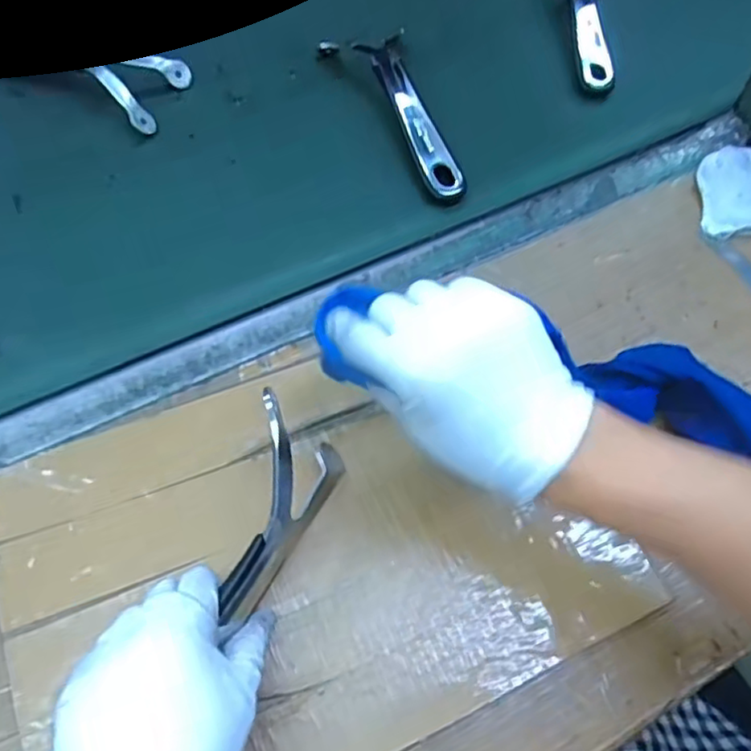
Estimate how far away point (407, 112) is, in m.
0.550
